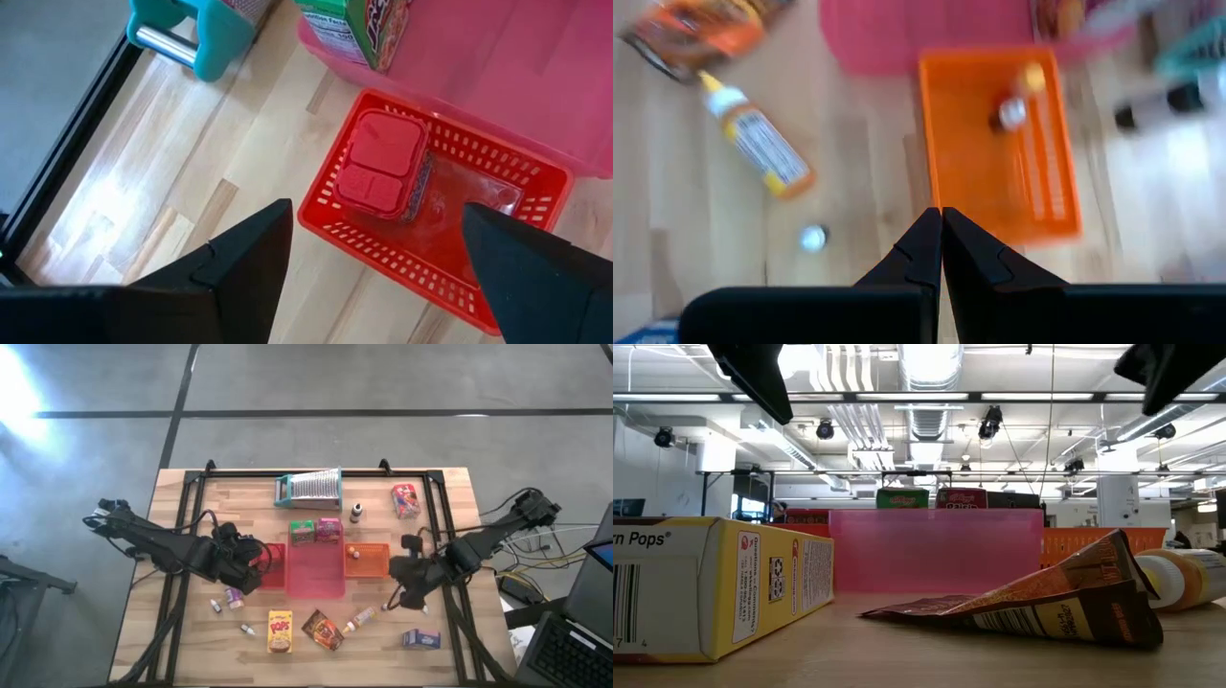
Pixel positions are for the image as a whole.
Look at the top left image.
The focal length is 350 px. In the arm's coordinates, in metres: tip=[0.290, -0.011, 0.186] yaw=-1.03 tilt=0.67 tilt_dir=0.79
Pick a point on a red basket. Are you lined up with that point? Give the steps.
Red basket: pixel (354, 246)
Spot straight below the gripper: (404, 242)
Offset right in the image ≈ -0.033 m
Offset up in the image ≈ -0.004 m
Image right, in the arm's axes = (cos(yaw), sin(yaw)) = (cos(-1.03), sin(-1.03)) = (0.515, -0.857)
Image up, in the arm's axes = (-sin(yaw), cos(yaw)) = (0.857, 0.515)
Move = offset right × image right + offset up × image up = -0.033 × (0.515, -0.857) + (-0.004) × (0.857, 0.515) = (-0.020, 0.026) m
New position = tip + move = (0.290, -0.011) + (-0.020, 0.026) = (0.270, 0.015) m
Length of the move = √((-0.020)² + 0.026²) = 0.033 m
Lined up (within 0.02 m)? 0.033 ≥ 0.02, so no
